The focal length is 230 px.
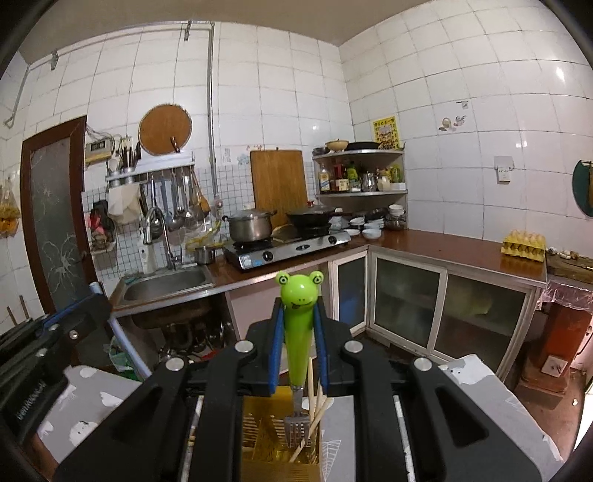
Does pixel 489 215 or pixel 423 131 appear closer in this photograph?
pixel 489 215

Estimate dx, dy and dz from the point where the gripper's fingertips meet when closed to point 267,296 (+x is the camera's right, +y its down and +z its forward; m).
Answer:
(-0.152, 0.236, 1.012)

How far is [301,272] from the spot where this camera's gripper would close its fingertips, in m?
1.10

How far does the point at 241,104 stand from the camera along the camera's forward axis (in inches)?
55.85

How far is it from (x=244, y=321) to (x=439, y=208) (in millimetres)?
1523

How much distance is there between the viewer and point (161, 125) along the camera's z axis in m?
1.14

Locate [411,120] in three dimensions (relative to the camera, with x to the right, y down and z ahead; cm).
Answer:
(90.5, -96.9, 144.9)

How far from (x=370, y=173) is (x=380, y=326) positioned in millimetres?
1141

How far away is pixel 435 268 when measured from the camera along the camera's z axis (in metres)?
1.02

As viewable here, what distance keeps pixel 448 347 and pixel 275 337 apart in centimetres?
140.5

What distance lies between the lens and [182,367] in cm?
6.3

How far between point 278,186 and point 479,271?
1.40 meters

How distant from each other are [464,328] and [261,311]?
3.660 ft

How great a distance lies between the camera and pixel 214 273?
1134 mm

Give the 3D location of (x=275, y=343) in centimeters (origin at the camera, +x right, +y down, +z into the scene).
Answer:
(-0.9, 4.0, 8.4)

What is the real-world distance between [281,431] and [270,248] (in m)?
0.98

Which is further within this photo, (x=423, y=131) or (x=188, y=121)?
(x=423, y=131)

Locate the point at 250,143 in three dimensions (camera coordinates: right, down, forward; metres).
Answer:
(-0.337, -0.719, 1.508)

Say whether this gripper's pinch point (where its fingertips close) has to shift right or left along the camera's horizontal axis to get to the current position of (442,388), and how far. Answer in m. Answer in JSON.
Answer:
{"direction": "right", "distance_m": 0.045}

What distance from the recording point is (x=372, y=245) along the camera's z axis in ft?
4.55

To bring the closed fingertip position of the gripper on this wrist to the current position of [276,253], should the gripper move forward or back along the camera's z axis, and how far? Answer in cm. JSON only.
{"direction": "forward", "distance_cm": 103.2}

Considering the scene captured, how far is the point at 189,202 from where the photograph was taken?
51.90 inches

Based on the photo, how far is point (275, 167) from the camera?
1.61 m

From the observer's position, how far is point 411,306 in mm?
1223
